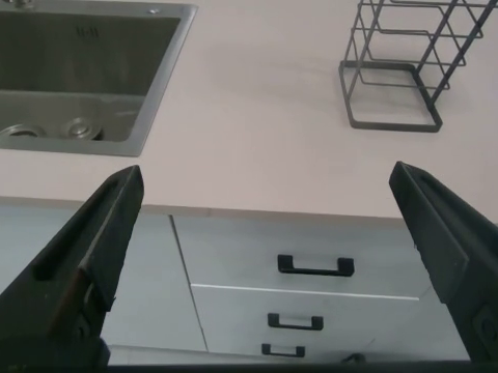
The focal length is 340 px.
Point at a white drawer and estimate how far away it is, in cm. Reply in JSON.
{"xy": [361, 317], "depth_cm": 59.7}
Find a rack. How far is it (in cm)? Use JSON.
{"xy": [391, 65], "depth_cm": 50.1}
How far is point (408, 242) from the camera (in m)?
0.394
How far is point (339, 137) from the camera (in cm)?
39.5
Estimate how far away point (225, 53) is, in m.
0.510
